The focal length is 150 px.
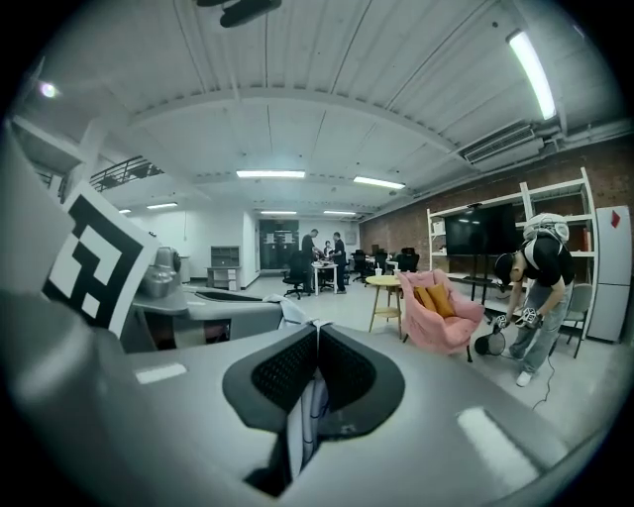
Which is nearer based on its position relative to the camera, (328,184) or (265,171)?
(265,171)

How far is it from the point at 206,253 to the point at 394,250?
5.694 metres

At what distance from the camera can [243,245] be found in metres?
3.838

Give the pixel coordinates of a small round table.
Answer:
(384, 287)

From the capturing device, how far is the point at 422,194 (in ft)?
11.104

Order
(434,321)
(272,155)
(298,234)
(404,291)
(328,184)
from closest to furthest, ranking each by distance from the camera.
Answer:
1. (434,321)
2. (404,291)
3. (272,155)
4. (328,184)
5. (298,234)

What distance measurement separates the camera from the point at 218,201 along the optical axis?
3.643 meters

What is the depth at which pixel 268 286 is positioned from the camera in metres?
4.207

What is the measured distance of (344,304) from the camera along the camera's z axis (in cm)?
282.1

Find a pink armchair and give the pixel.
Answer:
[442, 312]

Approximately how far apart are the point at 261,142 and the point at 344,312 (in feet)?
10.217

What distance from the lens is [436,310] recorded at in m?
1.092

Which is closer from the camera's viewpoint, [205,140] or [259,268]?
[205,140]

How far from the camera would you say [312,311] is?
251.3cm

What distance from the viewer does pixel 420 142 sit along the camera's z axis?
1821mm

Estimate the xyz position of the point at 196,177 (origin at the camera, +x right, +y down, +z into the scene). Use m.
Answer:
(-2.756, -1.564, 2.536)

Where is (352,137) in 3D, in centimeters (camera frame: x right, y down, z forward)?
(46.2, -169.0, 193.0)

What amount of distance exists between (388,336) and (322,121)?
9.445ft

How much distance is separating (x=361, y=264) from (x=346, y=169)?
327.2 cm
